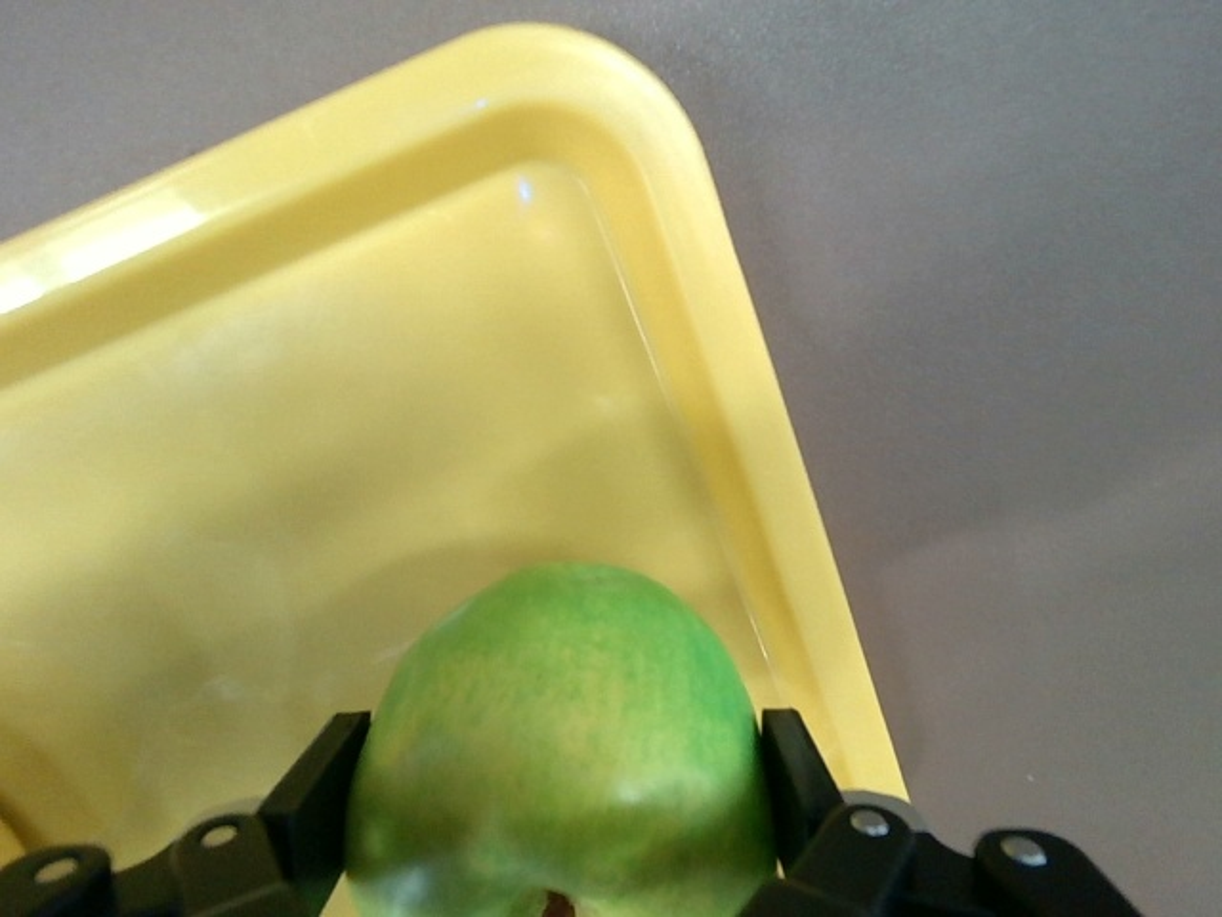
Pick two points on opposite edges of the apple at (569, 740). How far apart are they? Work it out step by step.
Actual span ≈ 7.1 cm
Endpoints: (365, 740), (757, 740)
Span in the image = 757 − 365 = 392 px
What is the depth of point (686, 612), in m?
0.152
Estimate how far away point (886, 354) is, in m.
0.199
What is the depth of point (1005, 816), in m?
0.268
